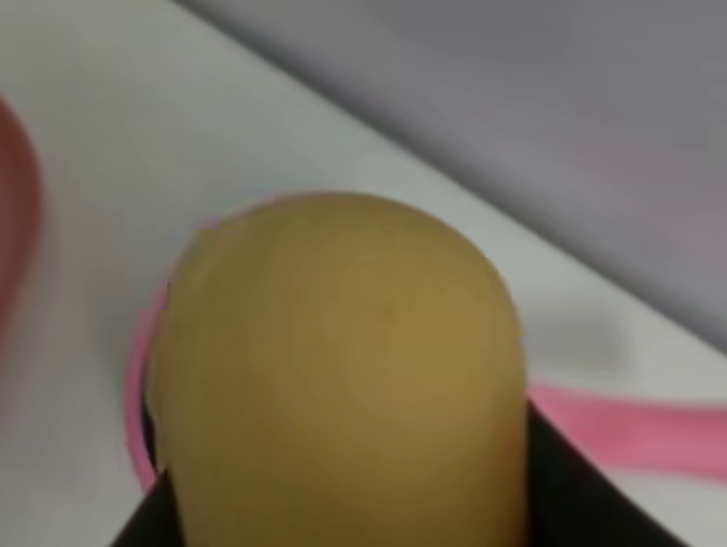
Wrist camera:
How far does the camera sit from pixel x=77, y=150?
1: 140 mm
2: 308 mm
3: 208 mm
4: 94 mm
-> 2
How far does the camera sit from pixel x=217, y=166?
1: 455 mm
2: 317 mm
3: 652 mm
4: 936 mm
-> 2
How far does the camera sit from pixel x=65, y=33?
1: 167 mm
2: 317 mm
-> 2
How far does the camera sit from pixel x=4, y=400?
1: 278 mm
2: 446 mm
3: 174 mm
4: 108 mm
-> 1
